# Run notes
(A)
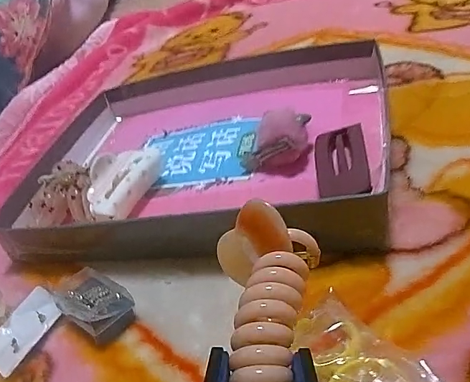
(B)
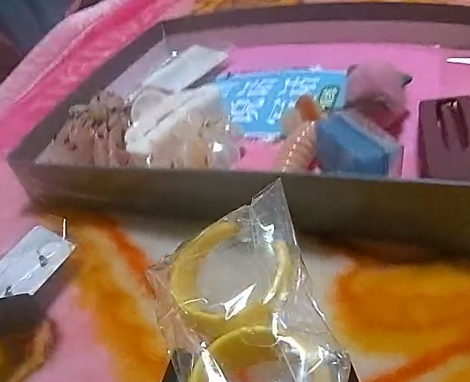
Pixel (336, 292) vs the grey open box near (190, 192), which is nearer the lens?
pixel (336, 292)
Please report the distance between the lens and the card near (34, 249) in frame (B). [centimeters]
~22.5 centimetres
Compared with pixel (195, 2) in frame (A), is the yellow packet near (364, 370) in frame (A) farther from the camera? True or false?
false
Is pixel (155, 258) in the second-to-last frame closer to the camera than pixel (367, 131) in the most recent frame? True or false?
false
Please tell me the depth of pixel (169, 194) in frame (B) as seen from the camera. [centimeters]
~22.3 centimetres
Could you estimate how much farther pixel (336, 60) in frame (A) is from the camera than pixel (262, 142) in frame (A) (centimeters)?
~8.8 centimetres
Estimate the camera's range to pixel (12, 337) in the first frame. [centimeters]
~25.3 centimetres
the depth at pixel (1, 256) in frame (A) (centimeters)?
~35.9 centimetres
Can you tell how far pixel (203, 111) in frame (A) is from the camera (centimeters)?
~43.4 centimetres
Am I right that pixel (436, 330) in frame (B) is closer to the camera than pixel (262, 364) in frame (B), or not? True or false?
false
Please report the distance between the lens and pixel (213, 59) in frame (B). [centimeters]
~35.9 centimetres
